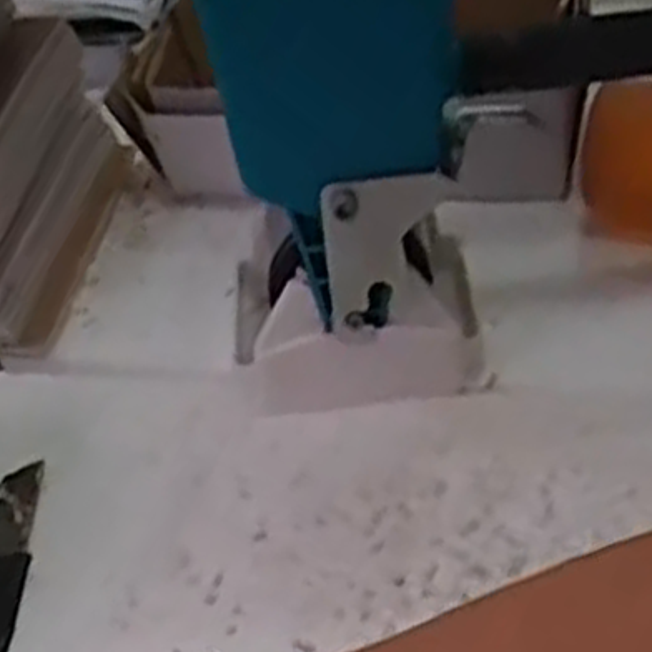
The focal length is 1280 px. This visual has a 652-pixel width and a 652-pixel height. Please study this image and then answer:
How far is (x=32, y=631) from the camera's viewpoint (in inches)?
18.00

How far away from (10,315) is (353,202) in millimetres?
203

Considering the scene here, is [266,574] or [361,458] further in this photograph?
[361,458]

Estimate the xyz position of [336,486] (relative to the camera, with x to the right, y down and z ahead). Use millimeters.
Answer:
(4, 65, 518)

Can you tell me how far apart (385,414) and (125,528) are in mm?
122

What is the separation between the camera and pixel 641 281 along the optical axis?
61.4 centimetres

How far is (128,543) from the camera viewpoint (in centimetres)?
49.0

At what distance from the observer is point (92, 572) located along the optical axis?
477 millimetres

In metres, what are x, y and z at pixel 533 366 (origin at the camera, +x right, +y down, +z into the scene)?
(0.091, 0.018, 0.562)

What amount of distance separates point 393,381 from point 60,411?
5.85 inches

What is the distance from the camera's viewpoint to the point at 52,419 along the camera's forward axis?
56.5cm

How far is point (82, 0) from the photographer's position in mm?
893

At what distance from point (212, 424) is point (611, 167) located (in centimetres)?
24.4

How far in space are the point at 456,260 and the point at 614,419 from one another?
0.407ft

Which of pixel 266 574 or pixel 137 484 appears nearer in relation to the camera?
pixel 266 574

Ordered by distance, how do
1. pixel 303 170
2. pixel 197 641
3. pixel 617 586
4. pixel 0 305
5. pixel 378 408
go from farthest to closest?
1. pixel 0 305
2. pixel 378 408
3. pixel 303 170
4. pixel 197 641
5. pixel 617 586

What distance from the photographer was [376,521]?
0.492 m

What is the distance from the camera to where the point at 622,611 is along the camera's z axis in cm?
26.1

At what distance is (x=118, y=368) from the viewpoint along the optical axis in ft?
1.948

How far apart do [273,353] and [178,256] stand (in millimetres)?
153

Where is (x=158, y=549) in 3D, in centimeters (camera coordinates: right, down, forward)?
(-6.4, 8.5, 48.6)

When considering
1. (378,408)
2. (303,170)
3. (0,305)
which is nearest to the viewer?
(303,170)
